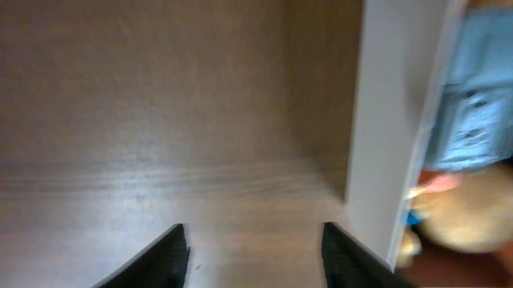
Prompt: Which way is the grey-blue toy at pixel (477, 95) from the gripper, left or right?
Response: Right

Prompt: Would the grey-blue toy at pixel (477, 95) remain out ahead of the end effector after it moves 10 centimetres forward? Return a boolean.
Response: False

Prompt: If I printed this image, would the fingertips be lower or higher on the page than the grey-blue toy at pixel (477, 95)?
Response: Lower

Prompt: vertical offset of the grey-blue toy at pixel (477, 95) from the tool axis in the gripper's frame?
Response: 3.9 centimetres up

